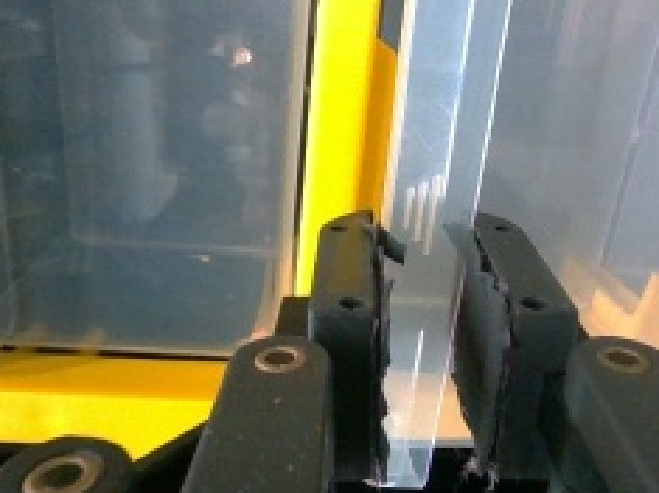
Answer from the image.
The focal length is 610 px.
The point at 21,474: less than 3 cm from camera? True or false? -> false
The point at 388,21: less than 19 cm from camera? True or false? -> true
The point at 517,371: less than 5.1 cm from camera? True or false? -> false
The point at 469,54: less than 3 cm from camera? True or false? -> false
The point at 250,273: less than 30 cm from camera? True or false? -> true
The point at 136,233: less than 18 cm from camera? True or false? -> true
